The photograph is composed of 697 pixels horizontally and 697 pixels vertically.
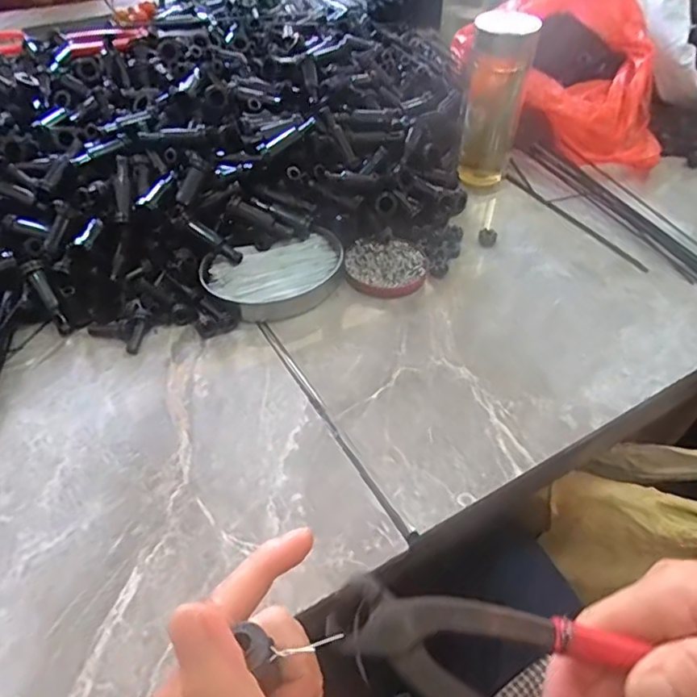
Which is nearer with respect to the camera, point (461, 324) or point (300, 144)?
point (461, 324)

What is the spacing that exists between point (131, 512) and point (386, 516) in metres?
0.171

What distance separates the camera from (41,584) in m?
0.346

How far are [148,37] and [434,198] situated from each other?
41.2 centimetres

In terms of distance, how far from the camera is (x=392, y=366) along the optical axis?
1.563 feet

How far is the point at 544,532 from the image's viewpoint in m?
0.576

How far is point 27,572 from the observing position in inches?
13.78

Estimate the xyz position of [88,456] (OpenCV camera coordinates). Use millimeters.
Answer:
(-188, 78, 410)

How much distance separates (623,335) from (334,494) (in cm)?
30.1

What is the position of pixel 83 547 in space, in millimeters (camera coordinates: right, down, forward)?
(-170, 127, 363)

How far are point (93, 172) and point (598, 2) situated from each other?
68.3 cm

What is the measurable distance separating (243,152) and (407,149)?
180 mm

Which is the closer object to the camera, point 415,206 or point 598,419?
point 598,419

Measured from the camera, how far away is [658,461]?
0.568 metres

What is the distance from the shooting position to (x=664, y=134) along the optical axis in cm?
73.6

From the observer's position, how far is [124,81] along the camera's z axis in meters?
0.657

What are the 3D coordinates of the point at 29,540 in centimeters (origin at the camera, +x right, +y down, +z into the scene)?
(-20.6, 12.3, 36.6)

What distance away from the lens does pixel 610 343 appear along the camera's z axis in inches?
19.74

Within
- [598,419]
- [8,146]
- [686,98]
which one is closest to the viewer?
[598,419]

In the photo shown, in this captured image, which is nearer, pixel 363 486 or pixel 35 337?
pixel 363 486

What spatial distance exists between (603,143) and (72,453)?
66.4 centimetres

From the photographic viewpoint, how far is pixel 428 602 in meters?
0.236

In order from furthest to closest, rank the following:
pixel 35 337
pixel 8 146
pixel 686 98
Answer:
pixel 686 98 → pixel 8 146 → pixel 35 337
